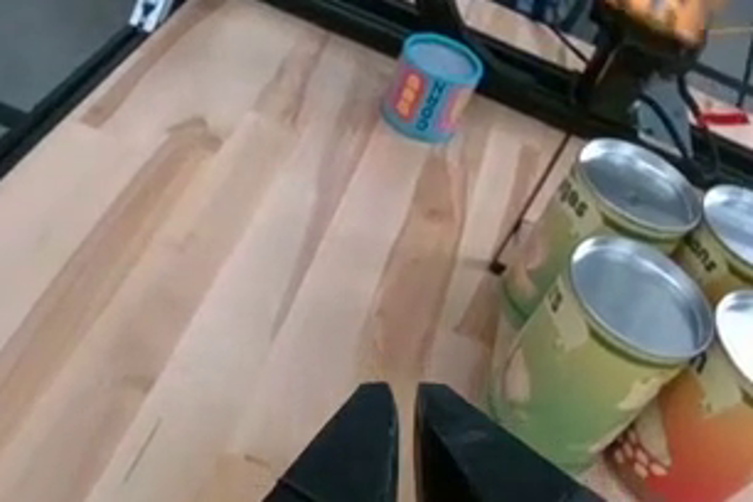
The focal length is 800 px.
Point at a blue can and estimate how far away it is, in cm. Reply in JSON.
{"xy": [424, 102], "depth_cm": 60.2}
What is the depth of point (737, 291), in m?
0.357
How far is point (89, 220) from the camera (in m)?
0.468
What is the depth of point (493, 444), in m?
0.085
